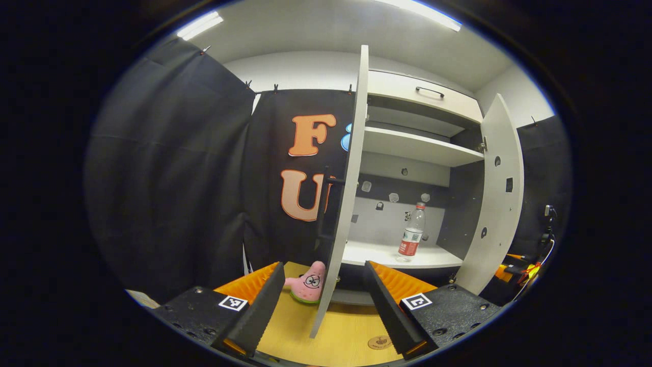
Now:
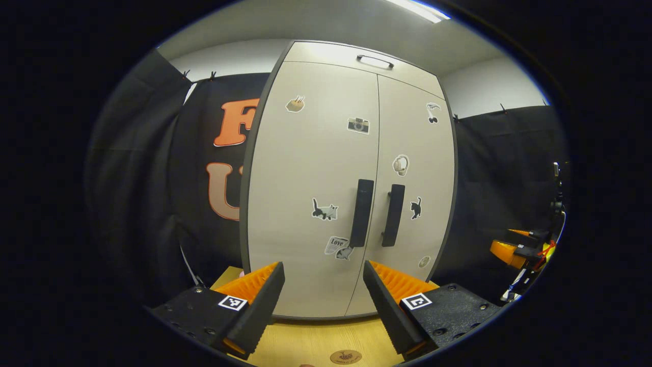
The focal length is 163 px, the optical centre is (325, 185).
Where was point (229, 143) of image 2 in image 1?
[303, 154]
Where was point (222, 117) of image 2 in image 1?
[294, 130]
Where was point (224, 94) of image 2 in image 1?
[291, 107]
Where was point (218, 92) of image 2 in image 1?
[285, 104]
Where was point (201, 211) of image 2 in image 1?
[270, 211]
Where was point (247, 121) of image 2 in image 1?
[318, 135]
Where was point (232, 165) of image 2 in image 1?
[306, 173]
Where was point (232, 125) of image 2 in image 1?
[304, 137]
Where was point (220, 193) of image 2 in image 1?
[293, 196]
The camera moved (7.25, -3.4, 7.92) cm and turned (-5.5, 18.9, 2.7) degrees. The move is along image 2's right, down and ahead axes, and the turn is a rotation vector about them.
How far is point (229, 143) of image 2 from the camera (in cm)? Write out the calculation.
Same point in image 1: (303, 154)
Lens distortion: too large to triangulate
Depth ≈ 69.0 cm
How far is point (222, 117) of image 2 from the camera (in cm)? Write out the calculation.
Same point in image 1: (294, 130)
Lens distortion: too large to triangulate
Depth ≈ 68.4 cm
